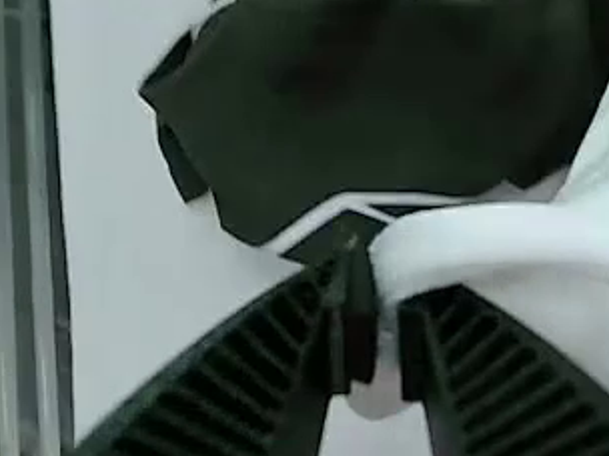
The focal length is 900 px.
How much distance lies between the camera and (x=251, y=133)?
305mm

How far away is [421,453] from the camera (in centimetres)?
33.9

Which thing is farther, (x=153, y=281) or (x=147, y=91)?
(x=153, y=281)

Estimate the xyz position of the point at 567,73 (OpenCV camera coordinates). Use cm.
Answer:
(7.4, -4.4, 24.6)

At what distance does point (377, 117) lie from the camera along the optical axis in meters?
0.28

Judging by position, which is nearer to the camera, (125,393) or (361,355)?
(361,355)

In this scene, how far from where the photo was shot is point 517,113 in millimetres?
255

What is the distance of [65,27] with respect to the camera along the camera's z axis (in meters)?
0.46

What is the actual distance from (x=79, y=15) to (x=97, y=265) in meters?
0.12

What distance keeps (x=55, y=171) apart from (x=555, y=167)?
0.29 metres

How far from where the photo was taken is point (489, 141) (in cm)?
26.4

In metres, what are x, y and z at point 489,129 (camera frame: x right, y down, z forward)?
(0.054, -0.029, 0.262)

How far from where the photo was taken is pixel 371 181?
0.935 ft

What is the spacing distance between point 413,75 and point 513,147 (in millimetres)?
38

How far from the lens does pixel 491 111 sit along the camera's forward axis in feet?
0.85

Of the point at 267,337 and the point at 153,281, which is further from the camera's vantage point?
the point at 153,281

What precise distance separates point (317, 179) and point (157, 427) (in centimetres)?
20.1
